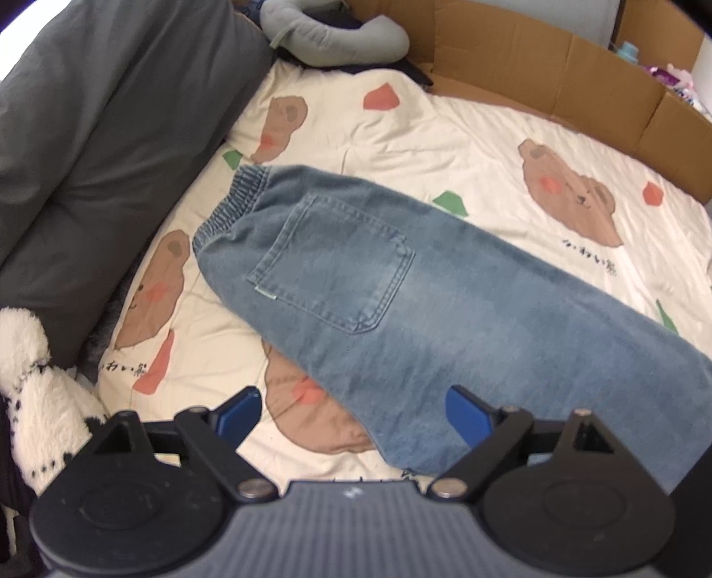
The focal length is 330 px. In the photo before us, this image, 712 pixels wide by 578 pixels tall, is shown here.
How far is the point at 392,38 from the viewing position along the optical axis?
17.74 inches

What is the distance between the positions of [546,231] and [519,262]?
8.6 cm

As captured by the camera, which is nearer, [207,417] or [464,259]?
[207,417]

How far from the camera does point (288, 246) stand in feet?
1.262

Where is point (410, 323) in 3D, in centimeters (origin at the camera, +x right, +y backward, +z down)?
(6.4, -36.5, 1.5)

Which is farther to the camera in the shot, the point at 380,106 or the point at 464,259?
the point at 380,106

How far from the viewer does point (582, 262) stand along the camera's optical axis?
1.238 feet

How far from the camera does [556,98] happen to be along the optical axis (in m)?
0.478

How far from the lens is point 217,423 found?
0.310ft

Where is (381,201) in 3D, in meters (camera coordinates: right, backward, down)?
(0.035, -0.393, -0.138)

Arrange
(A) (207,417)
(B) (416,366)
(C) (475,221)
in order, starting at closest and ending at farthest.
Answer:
(A) (207,417)
(B) (416,366)
(C) (475,221)

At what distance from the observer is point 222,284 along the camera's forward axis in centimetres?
37.2

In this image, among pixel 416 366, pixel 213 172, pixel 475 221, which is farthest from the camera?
pixel 213 172

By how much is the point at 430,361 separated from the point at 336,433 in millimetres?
130

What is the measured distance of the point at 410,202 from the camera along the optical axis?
1.296 ft

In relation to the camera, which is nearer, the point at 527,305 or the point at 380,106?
the point at 527,305

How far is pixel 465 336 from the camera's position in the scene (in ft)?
1.178

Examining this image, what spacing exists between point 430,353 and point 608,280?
0.295m

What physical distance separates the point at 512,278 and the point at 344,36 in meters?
0.492

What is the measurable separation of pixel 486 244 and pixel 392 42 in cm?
43.0

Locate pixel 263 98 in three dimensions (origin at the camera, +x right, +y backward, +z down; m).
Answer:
(-0.161, -0.481, -0.380)

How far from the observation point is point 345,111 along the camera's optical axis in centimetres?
47.3

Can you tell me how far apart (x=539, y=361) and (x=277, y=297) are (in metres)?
0.316
